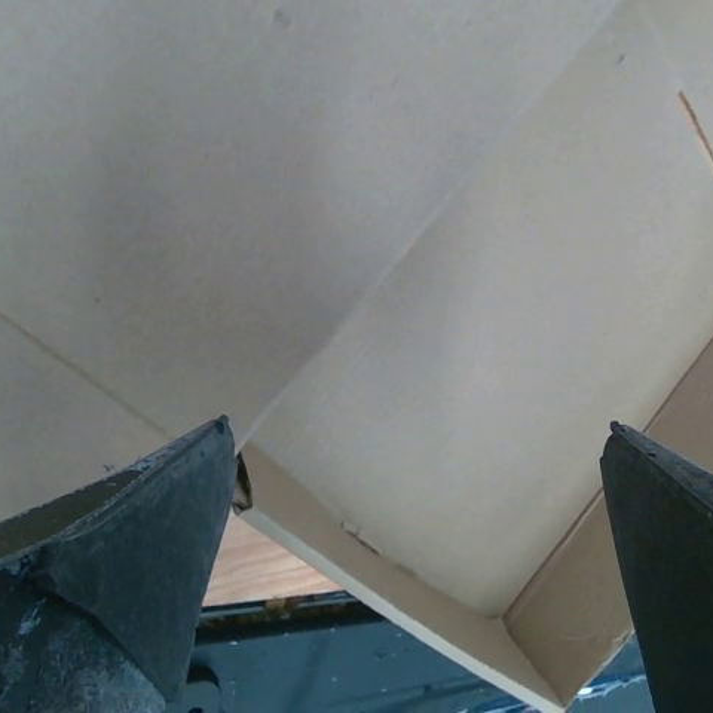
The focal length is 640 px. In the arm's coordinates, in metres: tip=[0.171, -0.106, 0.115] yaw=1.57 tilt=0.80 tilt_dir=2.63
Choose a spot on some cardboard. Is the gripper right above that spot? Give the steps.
Cardboard: at (388, 229)
Where the gripper would land: (288, 351)
Error right in the image: about 0.041 m
Error up in the image: about 0.046 m
Image right, in the arm's axes = (cos(yaw), sin(yaw)) = (cos(1.57), sin(1.57)) = (0.001, 1.000)
Image up, in the arm's axes = (-sin(yaw), cos(yaw)) = (-1.000, 0.001)
Move = error right * image right + error up * image up = 0.041 * (0.001, 1.000) + 0.046 * (-1.000, 0.001) = (-0.046, 0.041) m
New position = tip + move = (0.171, -0.106) + (-0.046, 0.041) = (0.125, -0.065) m
Distance to move = sqrt((-0.046)^2 + 0.041^2) = 0.062 m
Lined up (within 0.02 m)? 0.062 >= 0.02, so no
